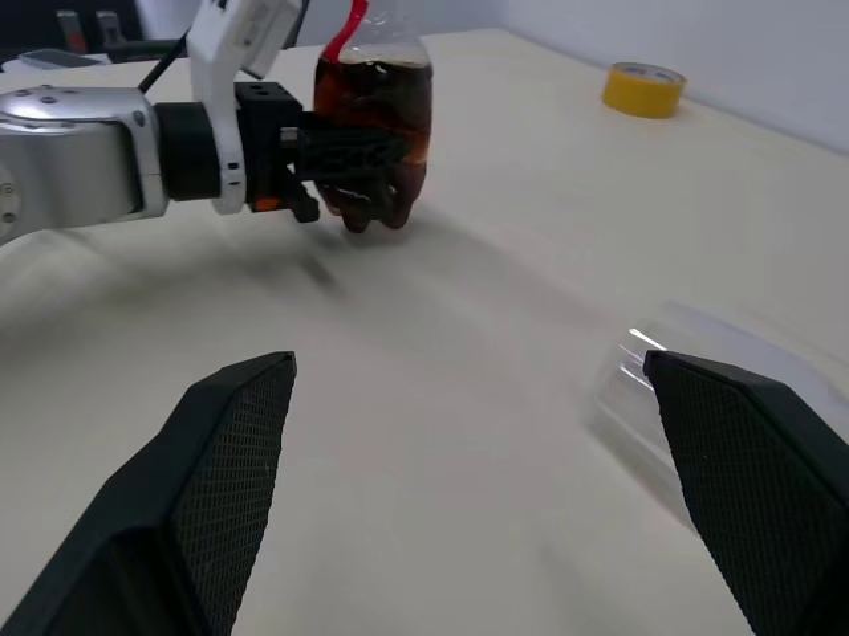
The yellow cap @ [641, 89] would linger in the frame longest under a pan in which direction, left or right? Right.
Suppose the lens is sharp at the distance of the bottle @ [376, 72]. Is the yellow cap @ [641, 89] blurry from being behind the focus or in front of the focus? Behind the focus.
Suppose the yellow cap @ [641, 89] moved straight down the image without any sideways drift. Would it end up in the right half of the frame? Yes.
